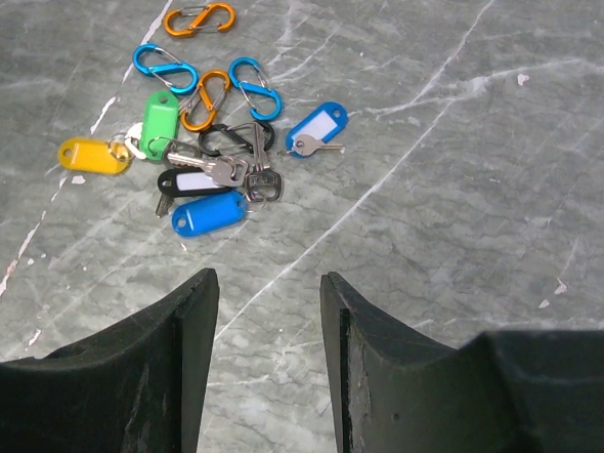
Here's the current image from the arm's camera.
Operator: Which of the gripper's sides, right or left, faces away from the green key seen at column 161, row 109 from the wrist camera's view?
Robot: Right
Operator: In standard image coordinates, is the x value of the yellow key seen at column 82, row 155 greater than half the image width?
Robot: No
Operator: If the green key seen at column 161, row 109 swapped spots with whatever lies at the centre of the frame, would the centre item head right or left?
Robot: Left
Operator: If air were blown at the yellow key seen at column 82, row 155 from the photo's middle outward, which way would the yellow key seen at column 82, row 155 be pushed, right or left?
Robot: Left
